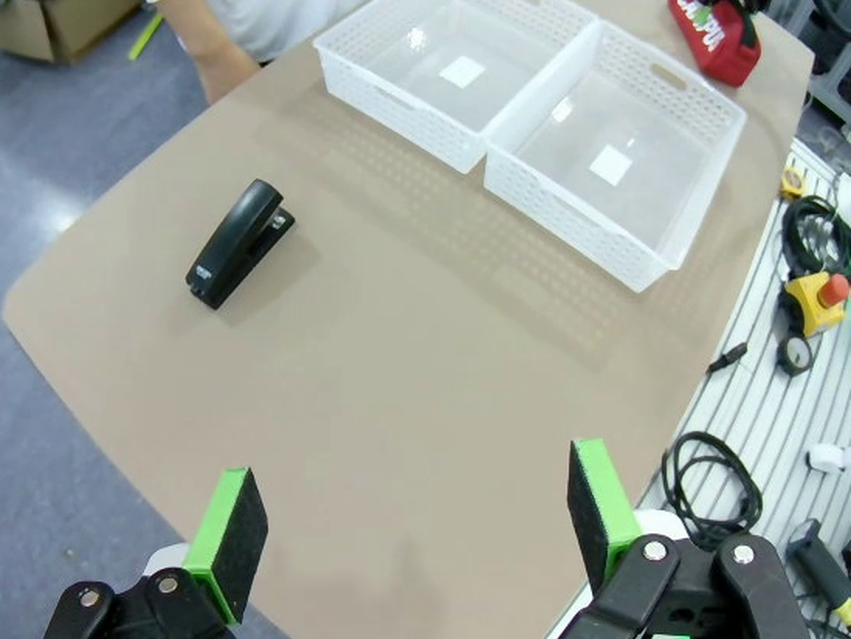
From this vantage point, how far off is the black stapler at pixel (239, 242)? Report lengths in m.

0.483 m

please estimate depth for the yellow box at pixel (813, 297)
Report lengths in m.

0.596 m

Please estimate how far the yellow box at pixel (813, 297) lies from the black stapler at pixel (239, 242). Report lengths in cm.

74.2 cm

